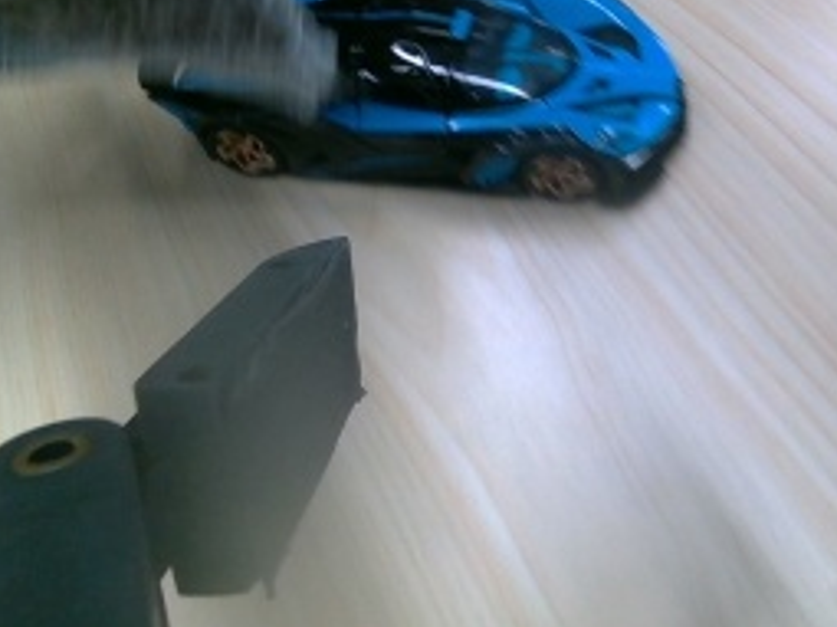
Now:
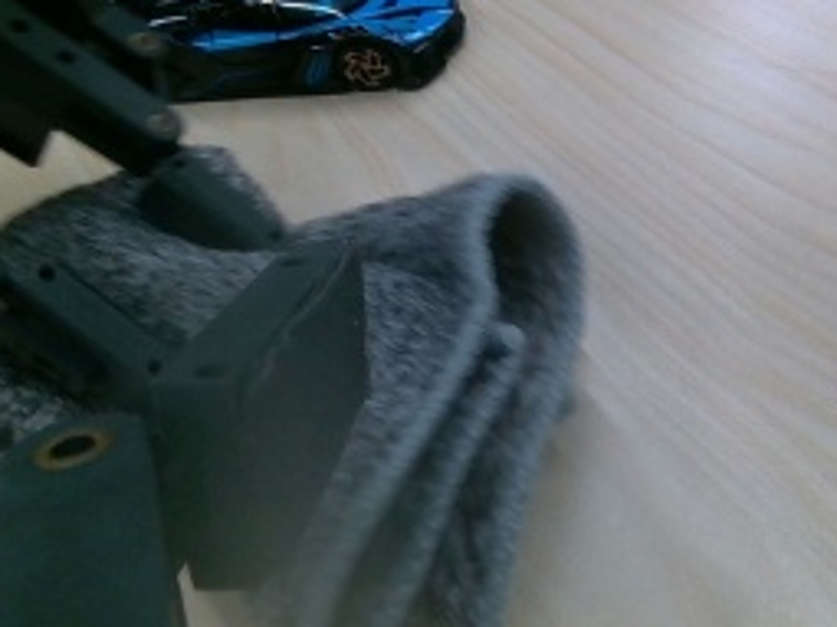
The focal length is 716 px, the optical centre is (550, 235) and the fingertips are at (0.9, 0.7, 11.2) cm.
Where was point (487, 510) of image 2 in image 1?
out of view
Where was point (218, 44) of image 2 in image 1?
[366, 123]
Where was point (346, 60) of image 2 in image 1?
[535, 164]
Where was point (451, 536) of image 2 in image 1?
out of view
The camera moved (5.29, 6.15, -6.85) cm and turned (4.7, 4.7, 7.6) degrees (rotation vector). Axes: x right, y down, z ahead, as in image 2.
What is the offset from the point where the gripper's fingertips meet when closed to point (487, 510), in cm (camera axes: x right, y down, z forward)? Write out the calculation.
In image 1: out of view, so can't triangulate
Estimated depth ≈ 15.0 cm
Right of the camera = (x - centre x) * depth / focal length = (487 - 550) * 15.0 / 716 = -1.3 cm
Down from the camera = (y - centre y) * depth / focal length = (510 - 235) * 15.0 / 716 = 5.8 cm
From the fingertips = (right, down, depth) - fingertips = (-1.3, 5.8, 15.0) - (0.9, 0.7, 11.2) = (-2.2, 5.1, 3.8) cm
If I closed now, would that point be between the fingertips? no
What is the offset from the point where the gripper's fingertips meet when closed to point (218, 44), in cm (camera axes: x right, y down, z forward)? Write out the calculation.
In image 1: (366, 123)
Lens distortion: small
Corrected for the turn = (366, 123) rotated by (-4.7, -4.7, -7.6) degrees = (294, 210)
Shift in y = 210 - 44 = 166 px
Pixels from centre = 210 - 235 = -25 px
Depth = (focal length * move down - pixels from centre * move ahead) / shift = (716 * 6.15 - (-25) * (-6.85)) / 166 = (4403.4 - 171.25) / 166 = 4232.15 / 166 = 25.5 cm
Right of the camera = (x - centre x) * depth / focal length = (218 - 550) * 25.5 / 716 = -11.8 cm
Down from the camera = (y - centre y) * depth / focal length = (44 - 235) * 25.5 / 716 = -6.8 cm
From the fingertips = (right, down, depth) - fingertips = (-11.8, -6.8, 25.5) - (0.9, 0.7, 11.2) = (-12.7, -7.5, 14.3) cm
If I closed now, would that point be between the fingertips? no
